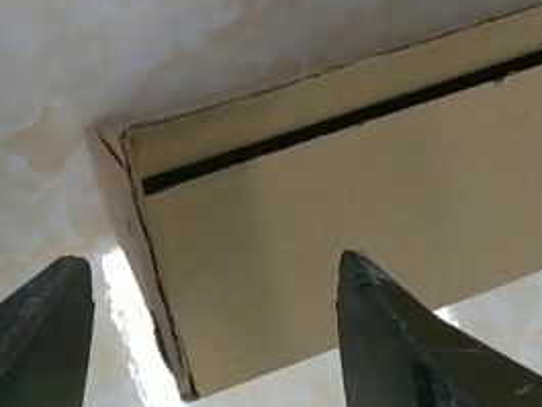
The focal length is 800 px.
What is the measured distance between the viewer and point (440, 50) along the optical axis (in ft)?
0.72

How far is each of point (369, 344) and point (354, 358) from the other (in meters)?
0.01

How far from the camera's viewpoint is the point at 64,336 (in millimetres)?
121

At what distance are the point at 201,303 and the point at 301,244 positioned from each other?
32mm

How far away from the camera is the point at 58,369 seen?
118 mm

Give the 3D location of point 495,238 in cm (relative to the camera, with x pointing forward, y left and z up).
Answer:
(23.7, -6.4, -1.0)

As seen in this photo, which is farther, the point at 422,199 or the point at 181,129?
the point at 422,199

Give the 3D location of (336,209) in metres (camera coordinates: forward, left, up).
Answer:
(0.222, -0.018, -0.002)

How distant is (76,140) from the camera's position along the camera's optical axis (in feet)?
1.25

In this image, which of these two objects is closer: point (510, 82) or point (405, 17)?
point (510, 82)

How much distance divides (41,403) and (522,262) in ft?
0.56

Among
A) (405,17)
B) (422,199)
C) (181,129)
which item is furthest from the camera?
(405,17)

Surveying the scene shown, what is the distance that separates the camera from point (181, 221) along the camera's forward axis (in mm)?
210

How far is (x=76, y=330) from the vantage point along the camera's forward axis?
132mm

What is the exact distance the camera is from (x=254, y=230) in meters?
0.22

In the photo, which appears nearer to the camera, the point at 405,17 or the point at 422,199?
the point at 422,199

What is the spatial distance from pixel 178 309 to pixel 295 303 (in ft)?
0.11

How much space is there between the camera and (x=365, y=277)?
0.13 m

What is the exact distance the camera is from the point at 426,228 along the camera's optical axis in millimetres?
230

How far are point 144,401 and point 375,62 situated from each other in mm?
248

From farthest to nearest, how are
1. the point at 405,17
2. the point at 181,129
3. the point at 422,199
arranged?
1. the point at 405,17
2. the point at 422,199
3. the point at 181,129

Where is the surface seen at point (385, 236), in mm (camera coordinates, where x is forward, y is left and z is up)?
(227, -32, -9)

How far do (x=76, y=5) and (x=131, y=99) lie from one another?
5.3cm
